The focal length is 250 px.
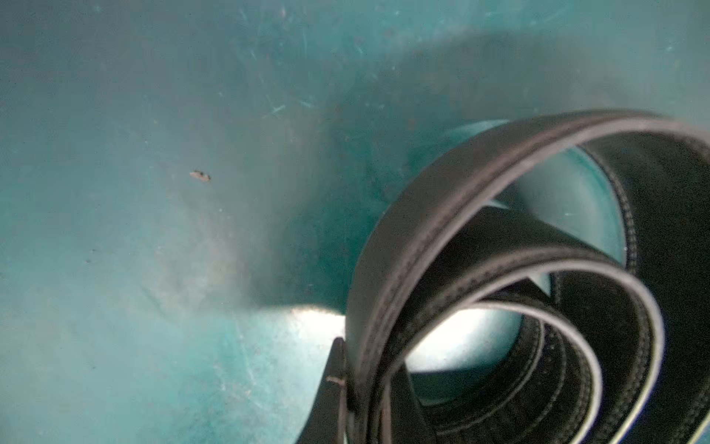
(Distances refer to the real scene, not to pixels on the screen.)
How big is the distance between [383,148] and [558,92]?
0.199 ft

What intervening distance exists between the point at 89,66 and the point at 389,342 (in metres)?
0.12

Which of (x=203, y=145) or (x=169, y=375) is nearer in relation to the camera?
(x=203, y=145)

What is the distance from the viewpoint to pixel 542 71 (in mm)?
81

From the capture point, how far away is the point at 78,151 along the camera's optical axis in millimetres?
86

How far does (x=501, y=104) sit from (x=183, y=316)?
5.70 inches

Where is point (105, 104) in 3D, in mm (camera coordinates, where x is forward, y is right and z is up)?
(82, -82, 35)

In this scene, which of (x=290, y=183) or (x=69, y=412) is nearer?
(x=290, y=183)

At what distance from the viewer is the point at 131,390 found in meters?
0.12

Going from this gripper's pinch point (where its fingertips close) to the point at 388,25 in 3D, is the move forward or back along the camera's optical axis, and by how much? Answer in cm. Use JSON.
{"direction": "back", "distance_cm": 1.8}

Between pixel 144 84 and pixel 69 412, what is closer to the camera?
pixel 144 84

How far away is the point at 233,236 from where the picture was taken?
0.10 metres

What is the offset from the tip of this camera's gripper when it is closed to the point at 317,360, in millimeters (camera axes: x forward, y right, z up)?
(17, -16, -10)

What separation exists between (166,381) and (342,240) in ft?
0.34

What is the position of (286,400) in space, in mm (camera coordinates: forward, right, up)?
(119, -32, -83)

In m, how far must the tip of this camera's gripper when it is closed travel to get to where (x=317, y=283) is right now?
0.03

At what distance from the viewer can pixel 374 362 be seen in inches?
2.56

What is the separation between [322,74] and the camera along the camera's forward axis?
0.08 metres

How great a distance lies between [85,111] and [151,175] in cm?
2.6

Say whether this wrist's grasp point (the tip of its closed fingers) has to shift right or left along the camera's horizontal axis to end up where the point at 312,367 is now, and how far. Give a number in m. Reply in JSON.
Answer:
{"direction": "left", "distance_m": 0.018}

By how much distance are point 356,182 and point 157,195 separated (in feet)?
0.24

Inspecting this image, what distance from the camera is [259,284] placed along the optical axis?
0.333ft

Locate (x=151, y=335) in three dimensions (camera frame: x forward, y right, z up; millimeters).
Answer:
(107, -87, -48)

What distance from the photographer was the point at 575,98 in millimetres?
84

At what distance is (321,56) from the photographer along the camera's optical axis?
0.259 feet
